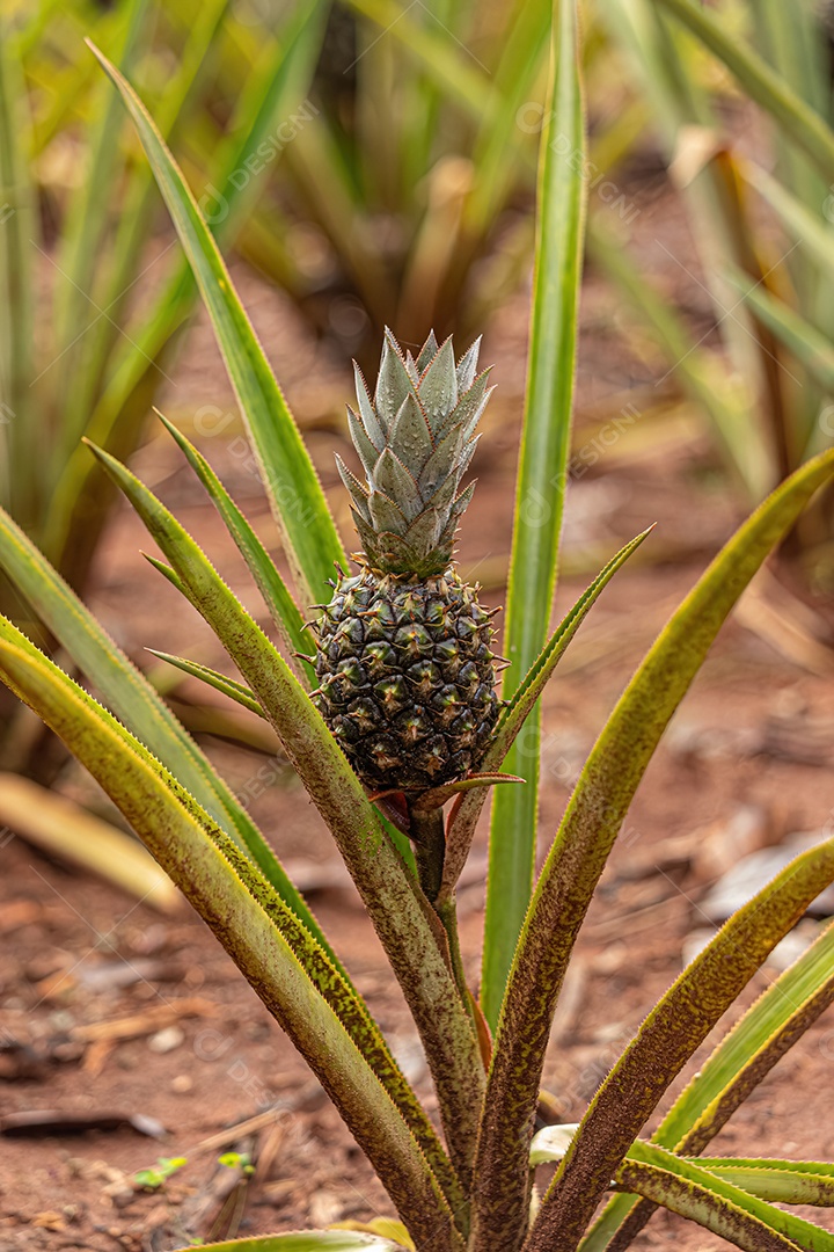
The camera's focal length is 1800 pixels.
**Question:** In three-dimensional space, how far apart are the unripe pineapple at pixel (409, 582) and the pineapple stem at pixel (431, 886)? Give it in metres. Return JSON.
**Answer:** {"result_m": 0.167}

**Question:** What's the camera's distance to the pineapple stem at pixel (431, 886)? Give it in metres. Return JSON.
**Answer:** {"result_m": 0.971}

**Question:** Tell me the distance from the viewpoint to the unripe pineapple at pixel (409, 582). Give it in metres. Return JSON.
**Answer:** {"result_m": 0.934}

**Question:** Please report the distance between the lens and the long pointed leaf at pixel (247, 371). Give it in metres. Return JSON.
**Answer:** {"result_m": 1.045}

